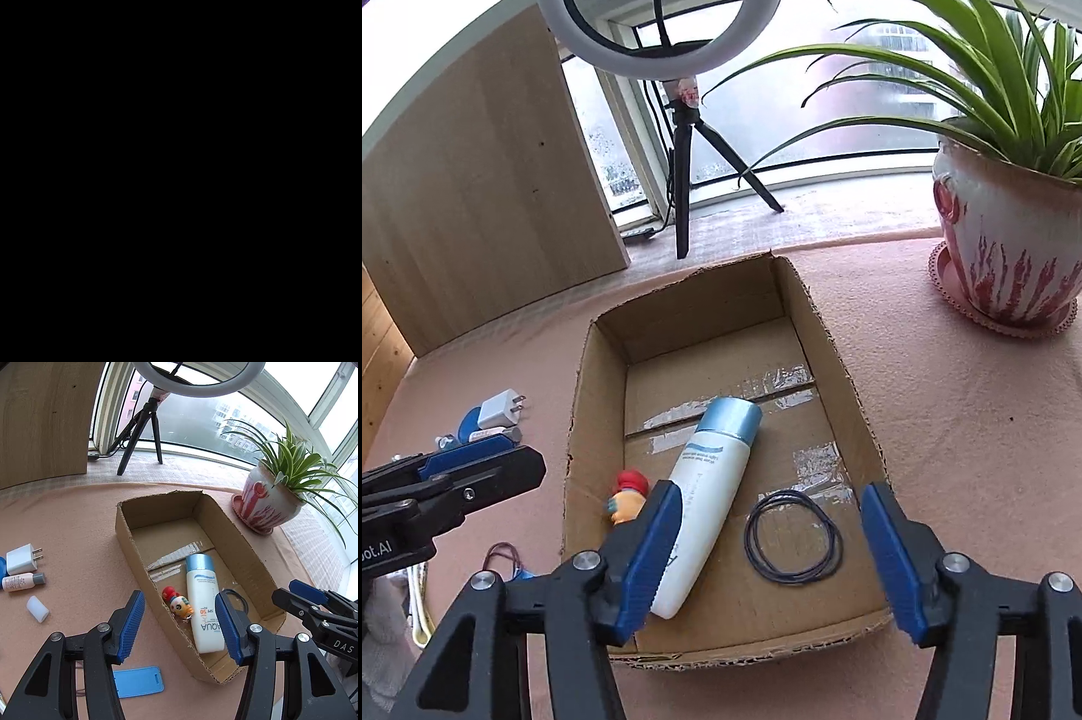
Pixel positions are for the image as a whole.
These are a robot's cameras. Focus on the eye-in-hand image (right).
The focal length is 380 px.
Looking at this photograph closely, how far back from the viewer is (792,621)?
0.163 meters

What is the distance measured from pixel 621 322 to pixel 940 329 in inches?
10.35

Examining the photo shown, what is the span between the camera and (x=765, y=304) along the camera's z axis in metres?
0.309

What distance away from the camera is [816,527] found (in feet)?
0.638

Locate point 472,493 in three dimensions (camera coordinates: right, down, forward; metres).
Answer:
(-0.101, 0.049, 0.117)

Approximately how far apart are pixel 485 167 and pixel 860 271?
19.44 inches

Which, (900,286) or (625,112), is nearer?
(900,286)

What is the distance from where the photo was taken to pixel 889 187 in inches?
17.65

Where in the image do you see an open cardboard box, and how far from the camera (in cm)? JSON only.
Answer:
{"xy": [842, 371], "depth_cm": 19.5}

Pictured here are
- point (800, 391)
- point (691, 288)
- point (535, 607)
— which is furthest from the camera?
point (691, 288)

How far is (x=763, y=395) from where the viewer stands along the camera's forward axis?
10.59 inches

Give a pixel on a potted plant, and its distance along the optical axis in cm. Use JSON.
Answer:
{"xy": [1024, 243], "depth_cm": 16.7}

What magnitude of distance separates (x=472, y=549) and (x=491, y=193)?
0.433m

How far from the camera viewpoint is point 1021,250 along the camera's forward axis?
17.3 cm

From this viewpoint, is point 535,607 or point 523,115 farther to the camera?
point 523,115

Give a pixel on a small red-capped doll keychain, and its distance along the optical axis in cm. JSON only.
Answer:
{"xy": [627, 499], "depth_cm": 22.2}

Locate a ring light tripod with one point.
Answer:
(686, 170)

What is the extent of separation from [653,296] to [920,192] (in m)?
0.387

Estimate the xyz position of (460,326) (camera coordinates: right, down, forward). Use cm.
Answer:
(-46.8, -6.8, 54.7)

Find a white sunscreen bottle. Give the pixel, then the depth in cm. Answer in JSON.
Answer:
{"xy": [713, 474], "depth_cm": 20.6}

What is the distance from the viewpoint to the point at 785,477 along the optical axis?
0.224 meters

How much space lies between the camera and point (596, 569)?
6.9 cm
